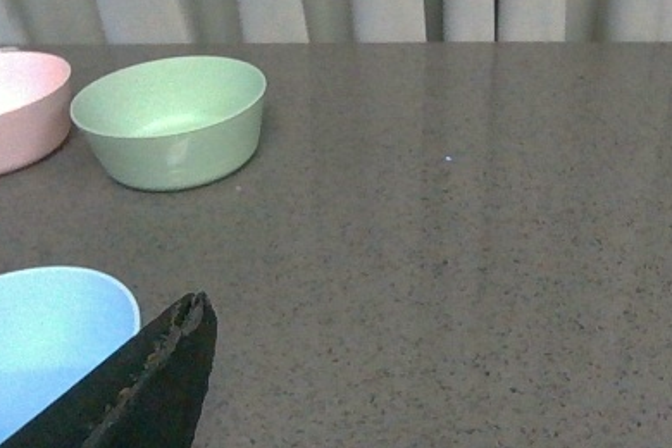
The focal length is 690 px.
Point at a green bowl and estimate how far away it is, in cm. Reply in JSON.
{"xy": [192, 145], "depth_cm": 39.4}
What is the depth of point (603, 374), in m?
0.29
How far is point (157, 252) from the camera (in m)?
0.37
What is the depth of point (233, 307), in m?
0.33
